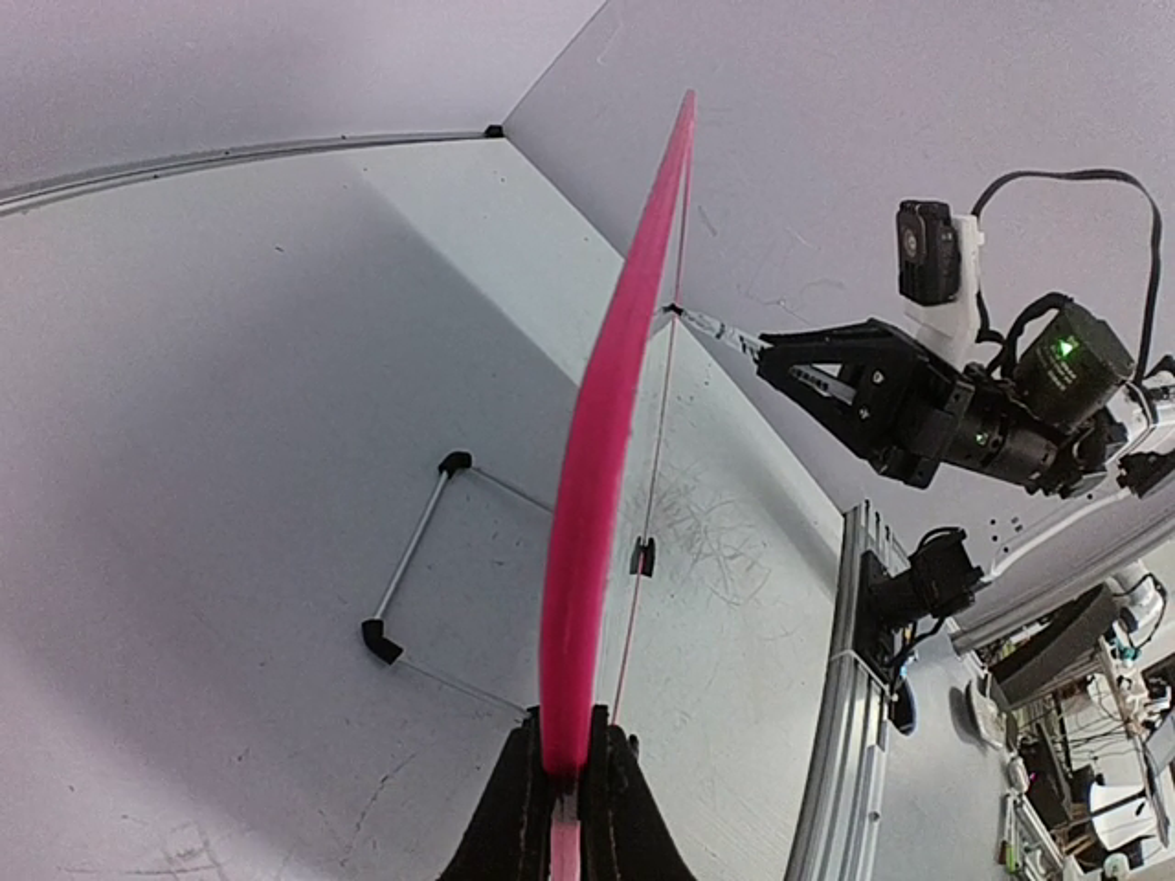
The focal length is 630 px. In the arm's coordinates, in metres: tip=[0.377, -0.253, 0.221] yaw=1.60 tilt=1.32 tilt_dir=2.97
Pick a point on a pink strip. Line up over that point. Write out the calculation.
Pink strip: pixel (577, 558)
Going straight down, the gripper lands at: (272, 833)
Error right in the picture ≈ -0.027 m (measured parallel to the ground, though from here the point appears right of the landing spot)
Error up in the picture ≈ 0.008 m
Picture right, in the arm's axes = (cos(yaw), sin(yaw)) = (cos(1.60), sin(1.60)) = (-0.029, 1.000)
Picture up, in the arm's axes = (-sin(yaw), cos(yaw)) = (-1.000, -0.029)
Move = error right * picture right + error up * picture up = -0.027 * (-0.029, 1.000) + 0.008 * (-1.000, -0.029) = (-0.007, -0.027) m
Goal = tip + move = (0.377, -0.253) + (-0.007, -0.027) = (0.370, -0.280) m
Length of the move = sqrt((-0.007)^2 + (-0.027)^2) = 0.028 m
Lined up before the move (within 0.02 m)? 0.028 >= 0.02, so no
